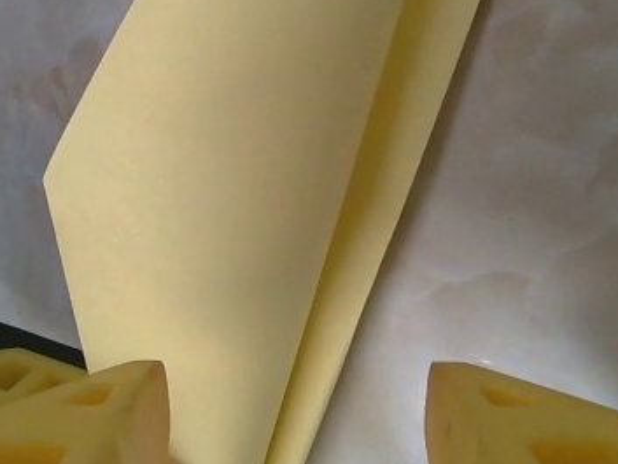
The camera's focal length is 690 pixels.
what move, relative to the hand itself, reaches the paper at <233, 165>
Left 10 mm, up 19 mm, forward 32 mm
